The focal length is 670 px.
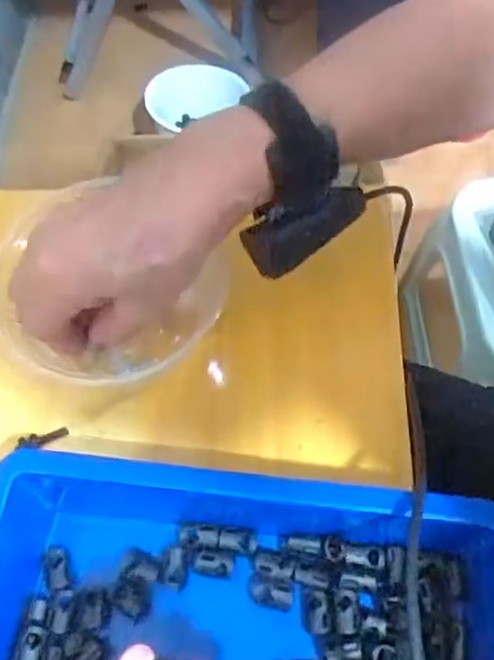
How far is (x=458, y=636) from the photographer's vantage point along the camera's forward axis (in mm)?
324

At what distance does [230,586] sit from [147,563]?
0.044m

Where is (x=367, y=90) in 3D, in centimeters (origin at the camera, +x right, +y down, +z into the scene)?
(6.0, -11.9, 32.7)

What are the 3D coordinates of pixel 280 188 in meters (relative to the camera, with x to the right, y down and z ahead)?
(0.017, -0.074, 0.345)

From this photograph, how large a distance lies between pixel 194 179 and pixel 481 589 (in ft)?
0.787

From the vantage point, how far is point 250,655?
1.115 ft

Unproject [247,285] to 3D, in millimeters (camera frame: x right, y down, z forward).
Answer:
(0, -29, 418)

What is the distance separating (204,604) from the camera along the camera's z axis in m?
0.348

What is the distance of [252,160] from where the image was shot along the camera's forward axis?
32.6cm

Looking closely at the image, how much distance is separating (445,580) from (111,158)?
72.6 centimetres

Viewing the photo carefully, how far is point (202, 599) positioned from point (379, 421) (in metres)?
0.141

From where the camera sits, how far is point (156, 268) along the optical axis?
0.333 metres

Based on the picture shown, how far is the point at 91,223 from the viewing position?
31.6 centimetres

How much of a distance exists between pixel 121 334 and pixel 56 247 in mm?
82

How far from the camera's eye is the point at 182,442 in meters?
0.388

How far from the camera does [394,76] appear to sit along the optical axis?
32.6 cm

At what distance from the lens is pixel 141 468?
0.324m
